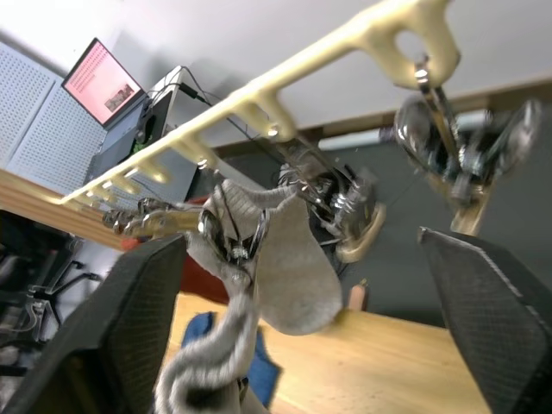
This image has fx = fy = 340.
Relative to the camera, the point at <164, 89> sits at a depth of 43.9 in.
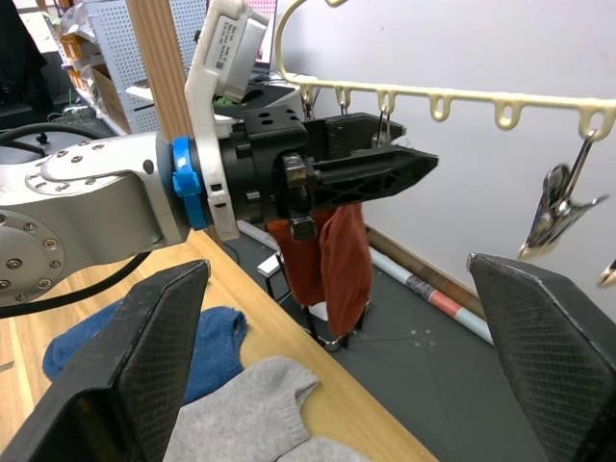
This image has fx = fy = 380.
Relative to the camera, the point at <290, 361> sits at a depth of 14.1 in.
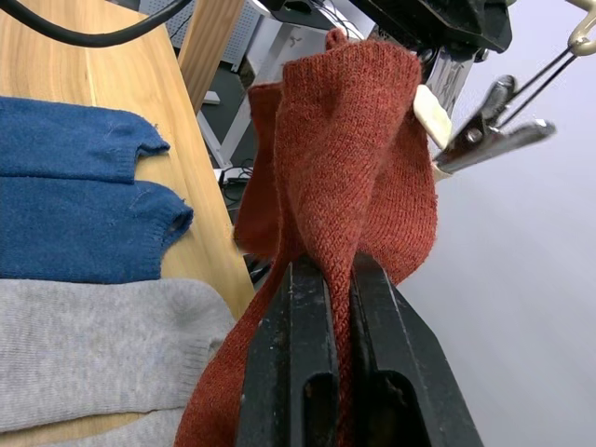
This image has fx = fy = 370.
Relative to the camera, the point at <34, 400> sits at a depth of 7.2 in.
